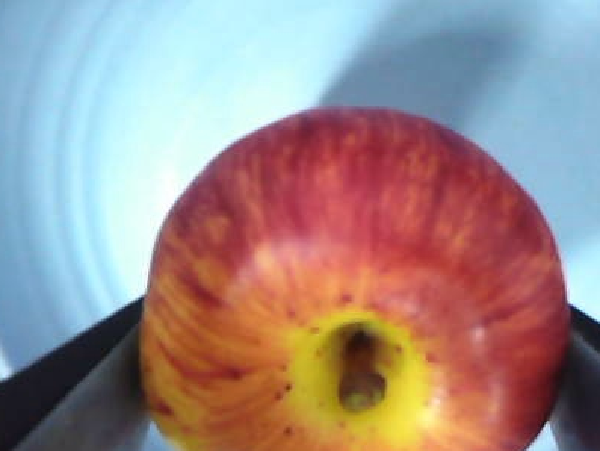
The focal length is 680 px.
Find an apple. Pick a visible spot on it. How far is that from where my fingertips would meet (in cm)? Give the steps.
Where the fingertips would meet: pixel (354, 308), depth ≈ 13.4 cm
Apple: pixel (354, 318), depth ≈ 9.3 cm
Ahead = object depth - fingertip depth = 9.3 - 13.4 = -4.1 cm
Right of the fingertips ≈ 0.0 cm
Down from the fingertips ≈ -0.6 cm
Distance = √(ahead² + right² + down²) = √((-4.1)² + 0.0² + (-0.6)²) = 4.1 cm
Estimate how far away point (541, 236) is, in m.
0.102
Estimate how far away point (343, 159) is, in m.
0.095
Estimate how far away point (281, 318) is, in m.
0.092
